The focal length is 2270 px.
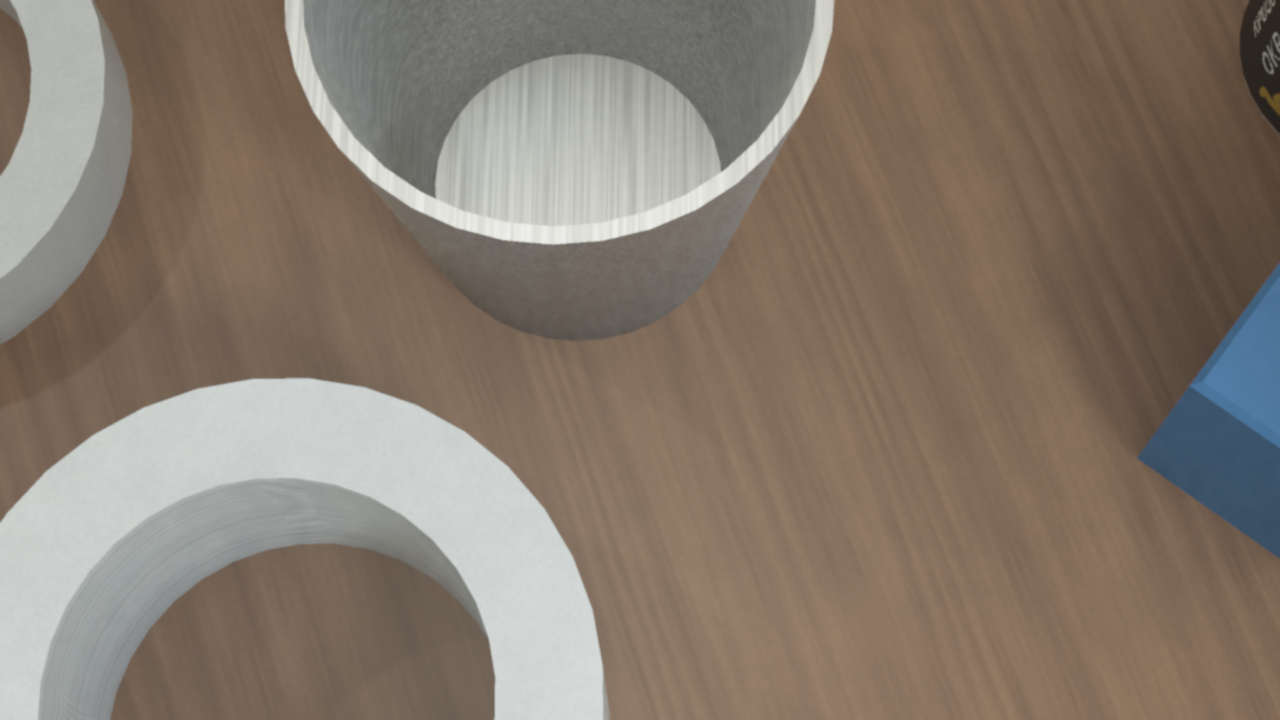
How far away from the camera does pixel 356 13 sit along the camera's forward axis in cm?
39.9

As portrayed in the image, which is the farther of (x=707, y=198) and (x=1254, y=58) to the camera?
(x=1254, y=58)

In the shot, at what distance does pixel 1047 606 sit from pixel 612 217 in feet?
0.371

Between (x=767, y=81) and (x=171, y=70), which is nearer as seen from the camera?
(x=767, y=81)

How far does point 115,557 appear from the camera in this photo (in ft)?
1.278

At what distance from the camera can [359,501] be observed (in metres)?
0.394

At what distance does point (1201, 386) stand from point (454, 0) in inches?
6.12

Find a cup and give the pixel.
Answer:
(563,138)

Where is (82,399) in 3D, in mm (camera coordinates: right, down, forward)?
(-109, 8, 443)

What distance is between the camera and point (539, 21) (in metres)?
0.449

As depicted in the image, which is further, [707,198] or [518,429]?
[518,429]

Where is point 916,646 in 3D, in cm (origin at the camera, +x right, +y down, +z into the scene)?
(5.2, 5.4, 42.6)

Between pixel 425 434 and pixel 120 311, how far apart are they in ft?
0.298

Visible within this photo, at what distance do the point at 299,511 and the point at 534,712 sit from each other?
6.4 cm

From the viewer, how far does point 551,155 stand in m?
0.454

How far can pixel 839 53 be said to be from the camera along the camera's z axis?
465 mm

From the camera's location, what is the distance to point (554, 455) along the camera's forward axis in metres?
0.439

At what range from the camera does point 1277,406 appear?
1.276ft
